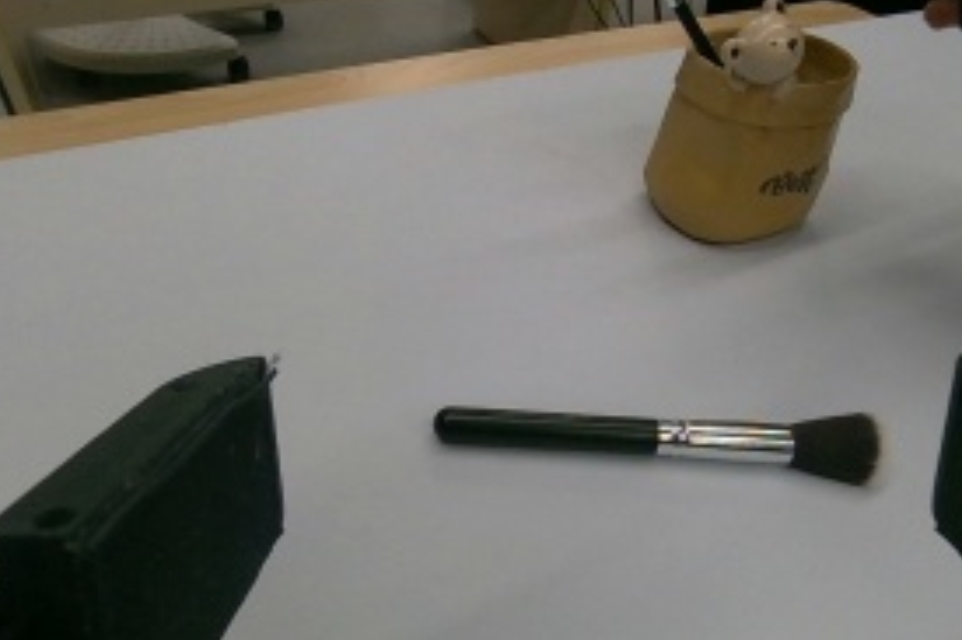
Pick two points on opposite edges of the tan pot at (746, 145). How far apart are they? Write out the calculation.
Actual size: about 7.6 cm
Edges: (664, 107), (827, 162)
Size in the image = sqrt((827 - 664)^2 + (162 - 107)^2) = 172 px
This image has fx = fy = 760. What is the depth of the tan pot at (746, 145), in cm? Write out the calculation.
Distance = focal length * actual size / size in the image = 760 * 7.6 / 172 = 33.6 cm
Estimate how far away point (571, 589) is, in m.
0.218
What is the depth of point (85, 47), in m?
1.676
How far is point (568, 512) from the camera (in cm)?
23.8
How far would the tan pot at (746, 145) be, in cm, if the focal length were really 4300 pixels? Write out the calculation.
Distance = focal length * actual size / size in the image = 4300 * 7.6 / 172 = 190.0 cm
